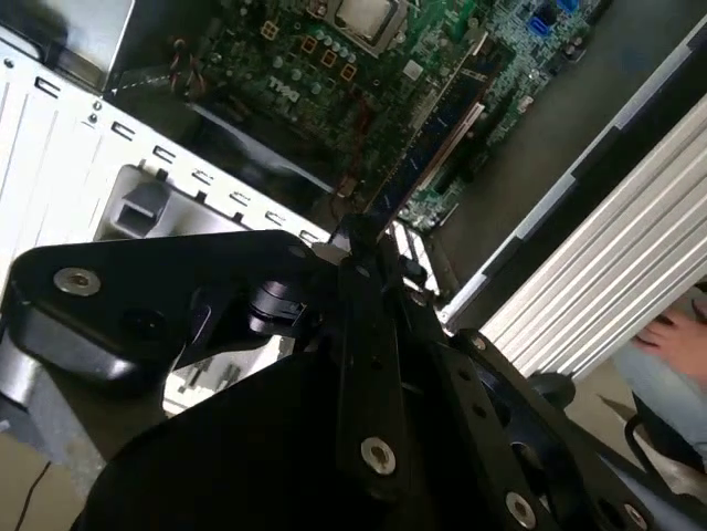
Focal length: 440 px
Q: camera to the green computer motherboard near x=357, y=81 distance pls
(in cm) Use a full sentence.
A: In this image, the depth of the green computer motherboard near x=357, y=81 is roughly 36.1 cm.
